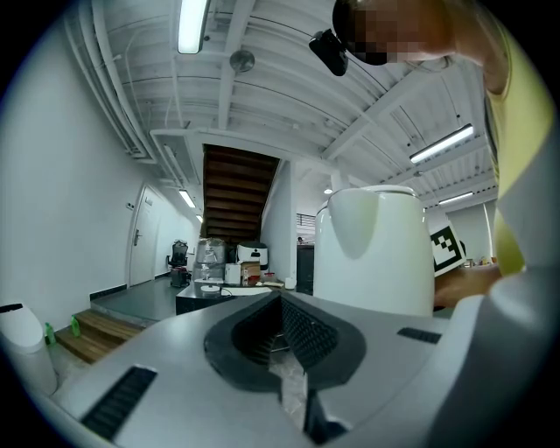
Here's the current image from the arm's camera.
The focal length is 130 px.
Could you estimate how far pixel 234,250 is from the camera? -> Approximately 3.002 meters
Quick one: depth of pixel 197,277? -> Approximately 1.947 meters
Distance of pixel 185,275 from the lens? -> Approximately 2.800 meters
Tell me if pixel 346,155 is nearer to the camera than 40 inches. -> Nope
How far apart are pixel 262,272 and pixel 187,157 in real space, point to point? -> Approximately 2.654 meters
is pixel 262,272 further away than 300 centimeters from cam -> Nope
